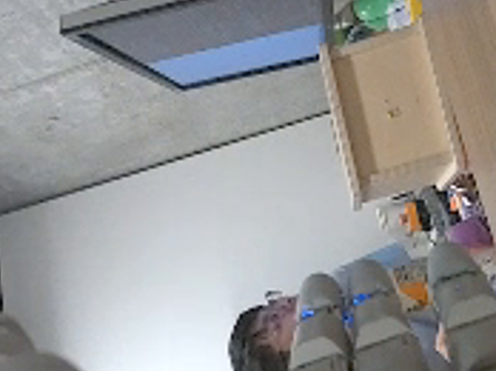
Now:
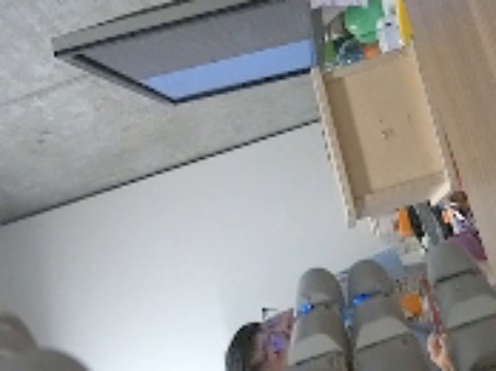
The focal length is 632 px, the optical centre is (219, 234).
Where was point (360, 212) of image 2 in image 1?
[365, 194]
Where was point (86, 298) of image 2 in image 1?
[92, 287]
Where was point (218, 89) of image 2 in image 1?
[227, 76]
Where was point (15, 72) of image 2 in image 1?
[24, 57]
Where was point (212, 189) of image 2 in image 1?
[220, 180]
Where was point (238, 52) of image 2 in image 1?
[246, 36]
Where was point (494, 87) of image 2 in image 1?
out of view
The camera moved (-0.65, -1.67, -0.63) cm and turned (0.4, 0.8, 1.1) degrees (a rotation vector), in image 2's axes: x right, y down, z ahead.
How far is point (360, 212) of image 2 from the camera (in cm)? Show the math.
Match in image 1: (365, 194)
Lens distortion: small
Without the rotation = (365, 194) rotated by (-0.4, -0.8, -1.1) degrees = (355, 196)
Shift in y = 196 - 212 = -16 px
Pixels from centre = 196 - 234 = -38 px
Depth = (focal length * move down - pixels from centre * move ahead) / shift = (632 * (-1.67) - (-38) * (-0.63)) / (-16) = (-1055.44 - 23.94) / (-16) = -1079.38 / (-16) = 67.5 cm
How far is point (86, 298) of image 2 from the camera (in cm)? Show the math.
Match in image 1: (92, 287)
Lens distortion: small, but non-square pixels can throw off triangulation
Depth ~ 247.5 cm
